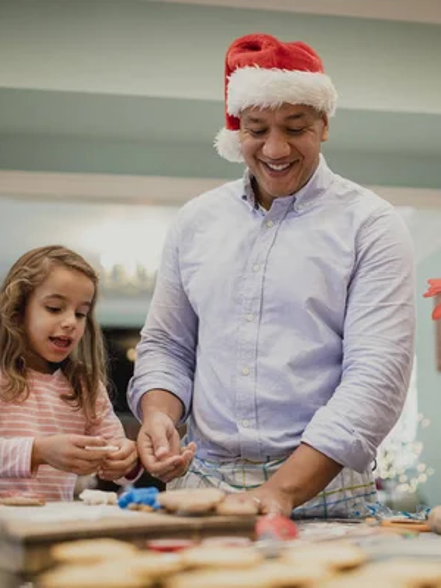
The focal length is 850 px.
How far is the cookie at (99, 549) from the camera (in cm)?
48.6
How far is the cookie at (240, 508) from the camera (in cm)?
60.4
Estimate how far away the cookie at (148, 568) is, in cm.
44.8
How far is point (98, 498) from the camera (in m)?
0.796
